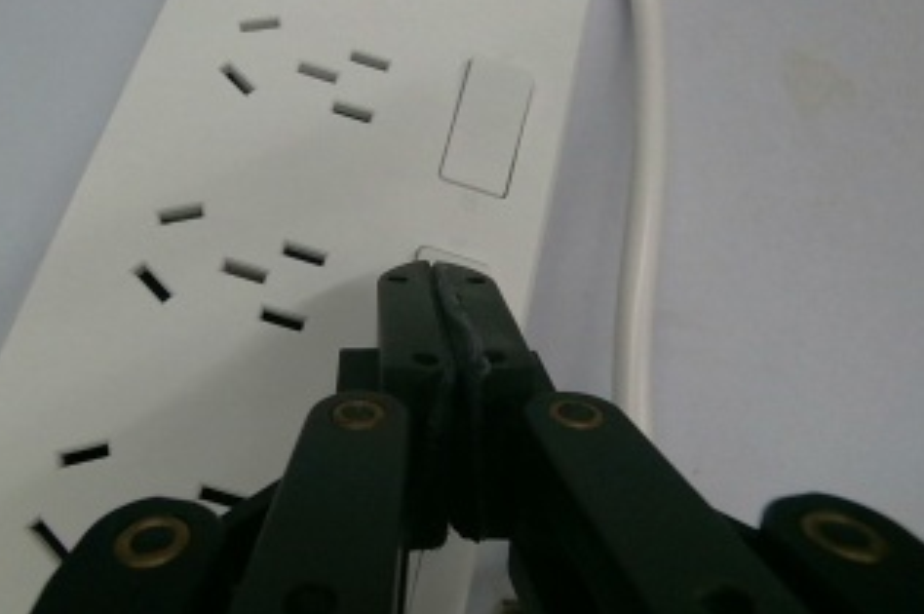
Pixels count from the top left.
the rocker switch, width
14 mm.
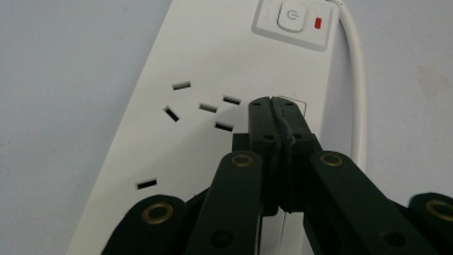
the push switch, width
12 mm.
